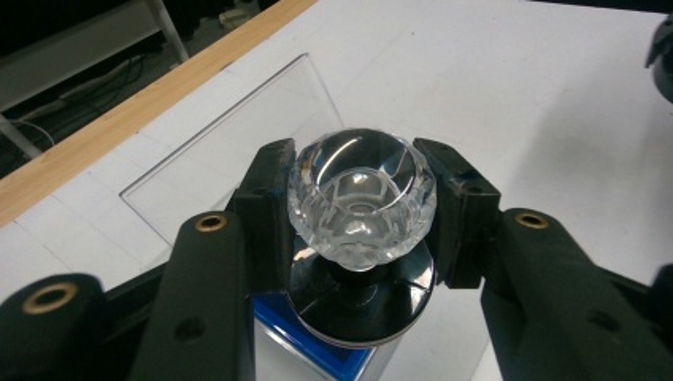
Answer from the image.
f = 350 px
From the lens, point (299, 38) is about 42.7 centimeters away.
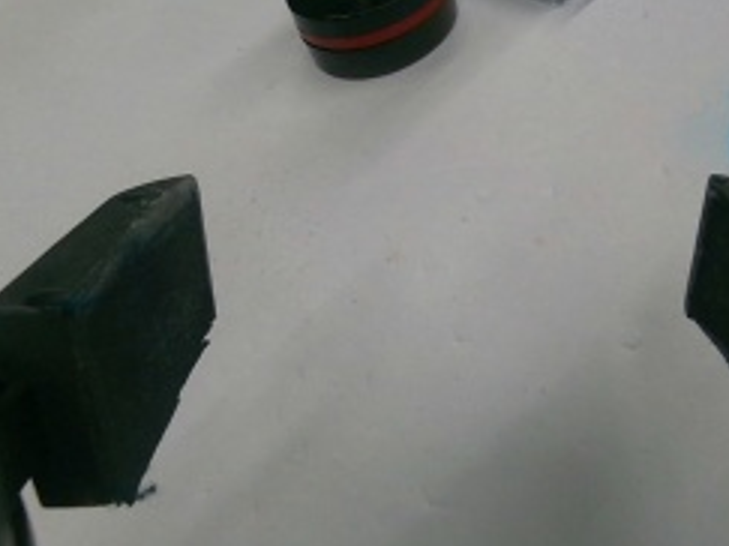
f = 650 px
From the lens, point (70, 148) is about 24.8 centimeters away.
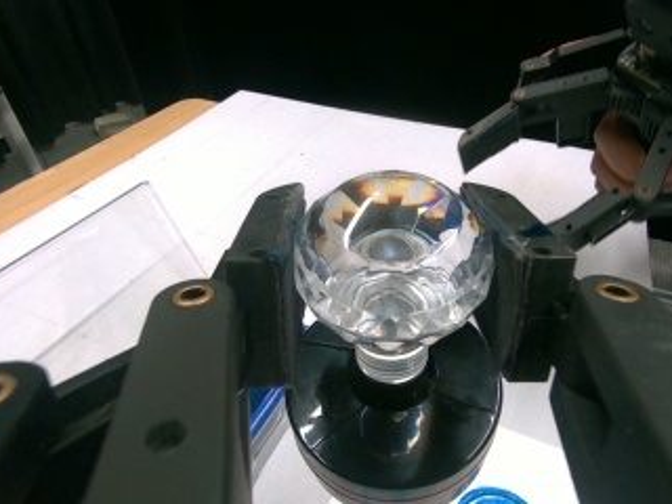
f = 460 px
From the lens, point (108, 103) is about 223.1 centimeters away.
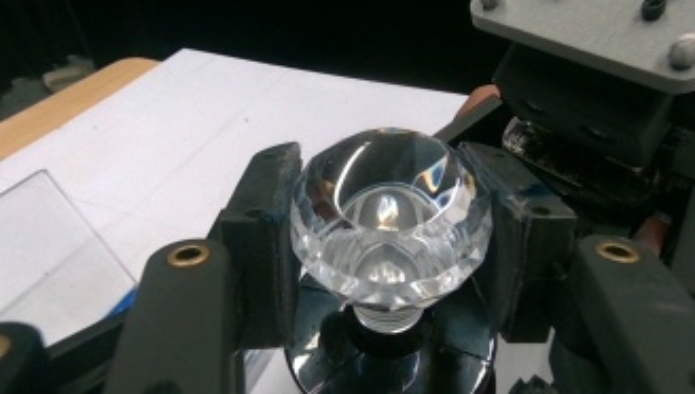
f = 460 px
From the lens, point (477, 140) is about 16.5 centimeters away.
